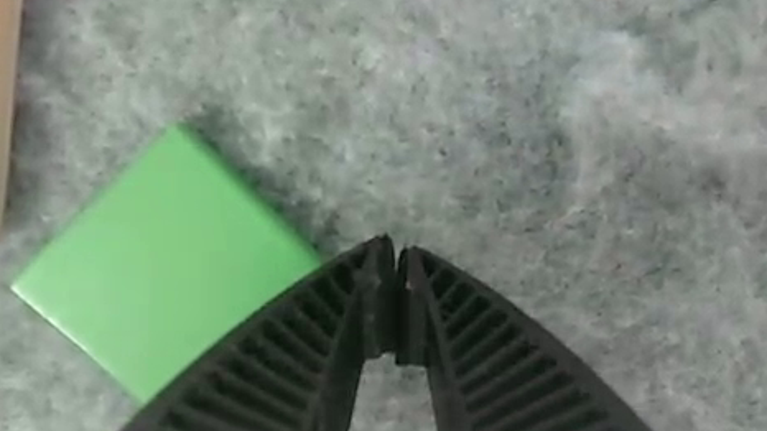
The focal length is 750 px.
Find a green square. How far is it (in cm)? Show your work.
Pixel: (160, 264)
Endpoints: (83, 350), (250, 189)
Apparent size = √((250 - 83)² + (350 - 189)²) = 232 px
Physical size ≈ 3.4 cm
Distance = focal length · physical size / apparent size = 750 · 3.4 / 232 = 11.0 cm
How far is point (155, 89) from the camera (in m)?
0.124
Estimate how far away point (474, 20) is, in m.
0.129
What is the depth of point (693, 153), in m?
0.134
